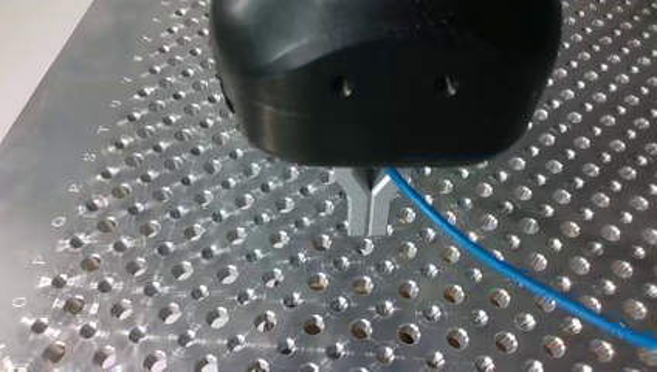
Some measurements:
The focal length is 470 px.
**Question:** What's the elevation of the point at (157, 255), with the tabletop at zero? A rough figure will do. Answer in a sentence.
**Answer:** It's 0in up.

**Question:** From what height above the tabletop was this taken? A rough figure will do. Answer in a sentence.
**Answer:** The camera is at 8in.

